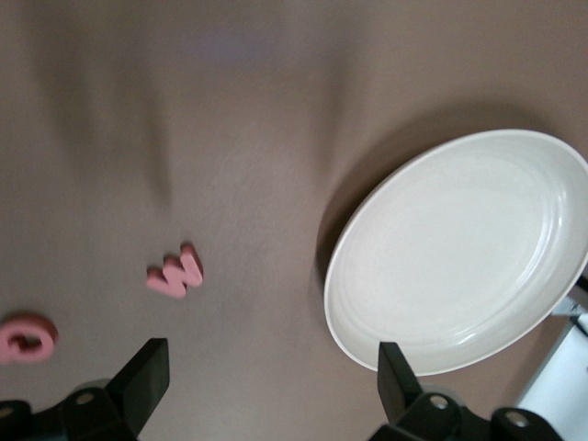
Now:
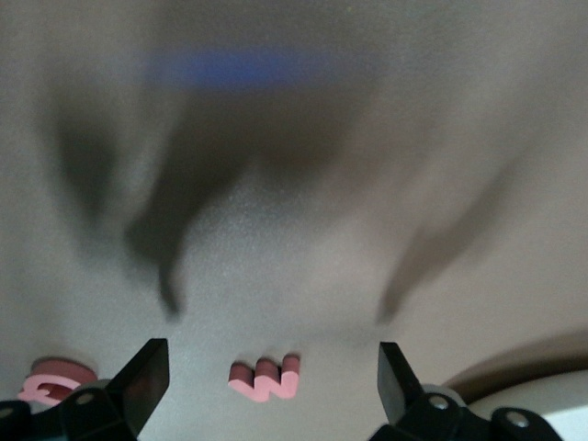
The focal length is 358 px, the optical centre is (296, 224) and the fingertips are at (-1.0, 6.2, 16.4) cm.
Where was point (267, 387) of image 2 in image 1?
[177, 276]
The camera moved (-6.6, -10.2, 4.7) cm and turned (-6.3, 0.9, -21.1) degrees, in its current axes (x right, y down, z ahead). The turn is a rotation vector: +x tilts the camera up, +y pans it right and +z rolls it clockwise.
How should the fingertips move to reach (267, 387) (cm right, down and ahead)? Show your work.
Same point in image 1: (177, 276)
Lens distortion: small
Without the rotation = (177, 276) rotated by (6.3, -0.9, 21.1) degrees = (168, 190)
Parallax in y = 190 - 387 = -197 px
Pixels from centre = 190 - 224 = -34 px
Depth = (focal length × move down - pixels from centre × move ahead) / parallax = (358 × (-10.2) - (-34) × 4.7) / (-197) = (-3651.6 - (-159.8)) / (-197) = -3491.8 / (-197) = 17.7 cm
Right of the camera = (x - centre x) × depth / focal length = (267 - 296) × 17.7 / 358 = -1.4 cm
Down from the camera = (y - centre y) × depth / focal length = (387 - 224) × 17.7 / 358 = 8.1 cm
Offset = (right, down, depth) - fingertips = (-1.4, 8.1, 17.7) - (-1.0, 6.2, 16.4) = (-0.4, 1.9, 1.3) cm
If I closed now, would that point be between the fingertips? no
